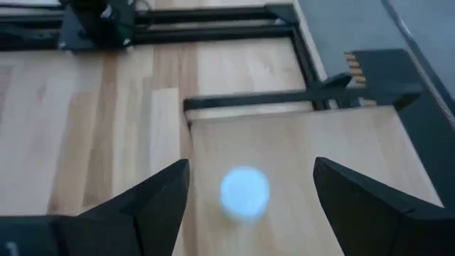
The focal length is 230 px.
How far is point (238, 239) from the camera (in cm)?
16.5
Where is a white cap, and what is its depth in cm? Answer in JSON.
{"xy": [245, 189], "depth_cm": 12.2}
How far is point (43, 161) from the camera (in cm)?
32.7
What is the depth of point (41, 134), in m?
0.34
